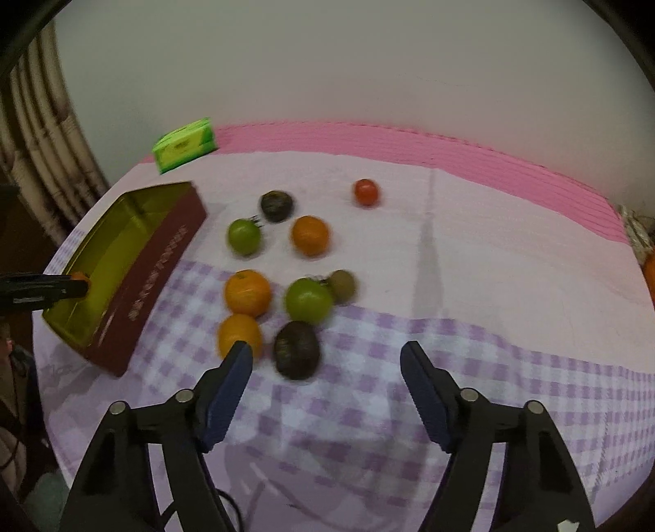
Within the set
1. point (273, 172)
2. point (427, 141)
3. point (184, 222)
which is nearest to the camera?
point (184, 222)

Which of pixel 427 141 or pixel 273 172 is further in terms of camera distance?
pixel 427 141

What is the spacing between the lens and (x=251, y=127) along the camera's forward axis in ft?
1.602

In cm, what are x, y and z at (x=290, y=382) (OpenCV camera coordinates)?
(-2.6, 7.5, 16.9)

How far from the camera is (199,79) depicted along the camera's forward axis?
0.410 metres

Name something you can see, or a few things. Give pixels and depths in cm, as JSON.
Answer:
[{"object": "dark fruit", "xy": [296, 348], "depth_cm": 15.6}, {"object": "small red tomato", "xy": [365, 192], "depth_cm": 26.0}]

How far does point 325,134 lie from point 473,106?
0.290 m

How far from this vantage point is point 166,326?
199 millimetres

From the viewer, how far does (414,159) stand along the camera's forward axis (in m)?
0.339

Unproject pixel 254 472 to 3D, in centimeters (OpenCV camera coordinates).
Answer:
(-4.9, 13.3, 12.9)

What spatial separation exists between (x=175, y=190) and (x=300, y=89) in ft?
1.092

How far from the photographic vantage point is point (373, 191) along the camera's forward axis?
0.852ft

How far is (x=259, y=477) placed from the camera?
12.6cm

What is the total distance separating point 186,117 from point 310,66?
0.385m

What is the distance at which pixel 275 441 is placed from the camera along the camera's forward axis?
14.3cm

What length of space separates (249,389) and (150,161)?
63.1cm

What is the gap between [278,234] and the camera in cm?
26.0

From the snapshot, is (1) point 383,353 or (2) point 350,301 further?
(2) point 350,301
